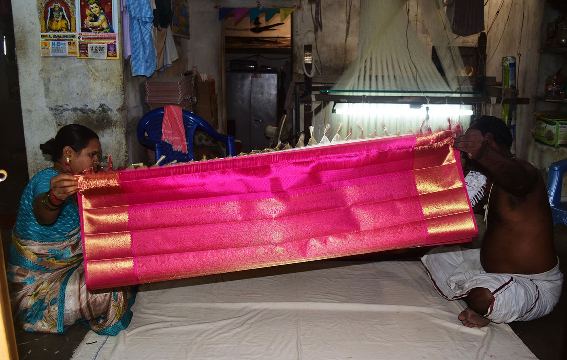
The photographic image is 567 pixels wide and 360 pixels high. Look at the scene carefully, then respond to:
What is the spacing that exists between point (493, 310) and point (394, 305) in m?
0.57

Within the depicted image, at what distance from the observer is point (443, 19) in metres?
4.02

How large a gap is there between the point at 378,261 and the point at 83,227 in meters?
2.20

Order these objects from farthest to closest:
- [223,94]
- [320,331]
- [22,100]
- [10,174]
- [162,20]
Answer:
[223,94], [10,174], [162,20], [22,100], [320,331]

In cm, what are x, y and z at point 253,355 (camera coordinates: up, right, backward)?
(-93, -16, -225)

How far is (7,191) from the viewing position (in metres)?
5.63

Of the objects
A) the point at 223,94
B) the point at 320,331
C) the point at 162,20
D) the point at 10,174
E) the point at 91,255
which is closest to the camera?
the point at 91,255

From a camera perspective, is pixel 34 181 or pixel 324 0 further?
pixel 324 0

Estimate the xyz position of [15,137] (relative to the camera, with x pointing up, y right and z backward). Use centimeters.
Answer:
(67, -421, -670)

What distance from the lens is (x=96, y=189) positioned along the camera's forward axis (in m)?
1.95

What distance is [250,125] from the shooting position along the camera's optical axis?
998 cm

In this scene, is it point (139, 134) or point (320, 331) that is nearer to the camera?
point (320, 331)

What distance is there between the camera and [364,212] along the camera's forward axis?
211 cm

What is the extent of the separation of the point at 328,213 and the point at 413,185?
1.50 feet

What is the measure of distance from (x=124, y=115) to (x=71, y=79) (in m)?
0.54

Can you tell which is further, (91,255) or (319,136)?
(319,136)

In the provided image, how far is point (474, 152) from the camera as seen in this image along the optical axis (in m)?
2.06

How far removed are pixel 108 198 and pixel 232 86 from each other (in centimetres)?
808

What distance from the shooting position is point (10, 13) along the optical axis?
5.71m

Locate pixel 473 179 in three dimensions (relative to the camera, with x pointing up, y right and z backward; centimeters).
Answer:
(0, 124, -277)

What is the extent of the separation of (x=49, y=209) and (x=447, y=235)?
1.99 metres

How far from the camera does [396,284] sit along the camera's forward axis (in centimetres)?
297

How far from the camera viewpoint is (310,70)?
16.1ft
